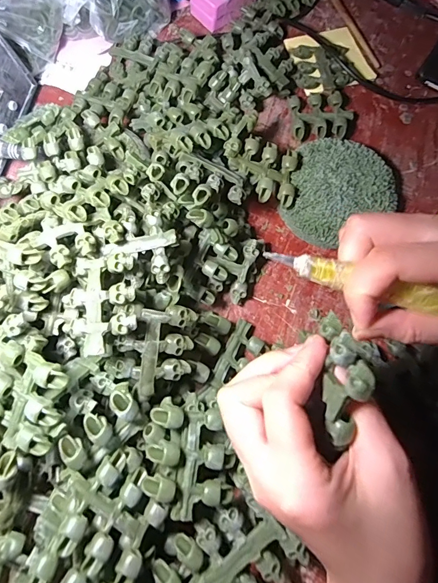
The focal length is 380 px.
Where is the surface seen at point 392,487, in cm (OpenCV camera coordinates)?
(7.9, 8.7, 21.1)

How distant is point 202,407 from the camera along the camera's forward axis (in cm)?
29.7

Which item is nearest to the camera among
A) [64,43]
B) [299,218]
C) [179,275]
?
[179,275]

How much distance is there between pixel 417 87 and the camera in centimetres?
38.9

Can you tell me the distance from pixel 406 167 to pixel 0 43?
0.406m

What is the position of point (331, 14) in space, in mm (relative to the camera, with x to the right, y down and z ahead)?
(133, -326, 400)

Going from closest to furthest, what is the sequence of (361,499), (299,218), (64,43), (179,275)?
1. (361,499)
2. (179,275)
3. (299,218)
4. (64,43)

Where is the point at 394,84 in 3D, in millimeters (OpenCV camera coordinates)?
(188, -225, 389)

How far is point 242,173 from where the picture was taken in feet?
1.043

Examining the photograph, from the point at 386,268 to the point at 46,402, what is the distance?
0.686 feet

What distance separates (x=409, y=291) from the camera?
0.758ft

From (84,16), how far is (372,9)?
333 millimetres

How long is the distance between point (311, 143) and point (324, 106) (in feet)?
0.208

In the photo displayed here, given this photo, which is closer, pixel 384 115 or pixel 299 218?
pixel 299 218

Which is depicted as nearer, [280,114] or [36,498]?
[36,498]

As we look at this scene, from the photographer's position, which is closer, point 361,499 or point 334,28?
point 361,499

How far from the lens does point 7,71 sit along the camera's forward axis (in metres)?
0.308

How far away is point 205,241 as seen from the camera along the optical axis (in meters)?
0.309

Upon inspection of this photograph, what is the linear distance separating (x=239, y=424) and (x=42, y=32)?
405mm

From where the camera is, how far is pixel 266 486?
214mm

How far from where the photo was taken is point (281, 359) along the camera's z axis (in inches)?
9.69

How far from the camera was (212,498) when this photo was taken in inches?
10.49

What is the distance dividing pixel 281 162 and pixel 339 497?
25.0 centimetres
